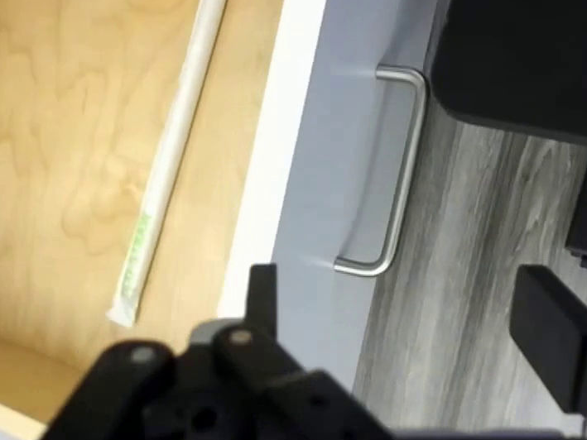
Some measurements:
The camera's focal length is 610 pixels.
Q1. What distance is the spot at pixel (x=109, y=380) from the camera at (m)? Just the number.
A1. 0.105

Q2. Give me the range from the camera to the spot at pixel (x=568, y=438). Use m. Just the number.
A2. 0.097

Q3. Given the spot at pixel (x=566, y=57) and the wrapped straw @ (x=174, y=144), return the one closer to the camera.
A3. spot at pixel (x=566, y=57)

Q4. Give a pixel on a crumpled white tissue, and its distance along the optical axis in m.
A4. no crumpled white tissue visible

